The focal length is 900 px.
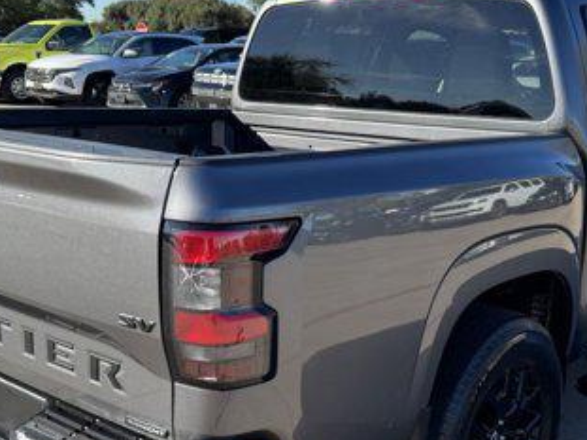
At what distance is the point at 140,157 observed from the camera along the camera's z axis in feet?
6.87

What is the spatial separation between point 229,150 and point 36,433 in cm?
216

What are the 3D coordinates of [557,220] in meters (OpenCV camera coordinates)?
(0.90, 0.00, 3.04)

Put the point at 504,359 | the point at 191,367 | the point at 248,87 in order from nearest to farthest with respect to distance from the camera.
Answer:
the point at 191,367, the point at 504,359, the point at 248,87

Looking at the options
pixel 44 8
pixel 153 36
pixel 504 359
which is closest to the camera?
pixel 504 359

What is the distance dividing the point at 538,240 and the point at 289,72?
165 centimetres

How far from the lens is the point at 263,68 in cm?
428

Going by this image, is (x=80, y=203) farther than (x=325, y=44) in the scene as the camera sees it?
No

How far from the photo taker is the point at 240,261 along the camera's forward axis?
6.65ft

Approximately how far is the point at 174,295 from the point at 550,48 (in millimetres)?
1897

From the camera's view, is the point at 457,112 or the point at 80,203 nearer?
the point at 80,203

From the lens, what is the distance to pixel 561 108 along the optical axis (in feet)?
10.5

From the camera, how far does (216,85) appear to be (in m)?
13.7

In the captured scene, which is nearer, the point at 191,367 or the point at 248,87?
the point at 191,367

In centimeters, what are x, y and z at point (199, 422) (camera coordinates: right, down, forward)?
(-22, 46, 207)

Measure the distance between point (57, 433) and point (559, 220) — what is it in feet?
5.79

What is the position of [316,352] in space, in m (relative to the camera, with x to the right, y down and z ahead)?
(0.06, 0.32, 2.20)

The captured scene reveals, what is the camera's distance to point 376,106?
12.4 ft

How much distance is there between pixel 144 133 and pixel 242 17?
60096mm

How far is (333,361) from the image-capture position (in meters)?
2.25

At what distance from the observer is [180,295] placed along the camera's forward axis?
203cm

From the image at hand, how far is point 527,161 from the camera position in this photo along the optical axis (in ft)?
9.56

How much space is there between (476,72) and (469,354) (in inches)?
50.0
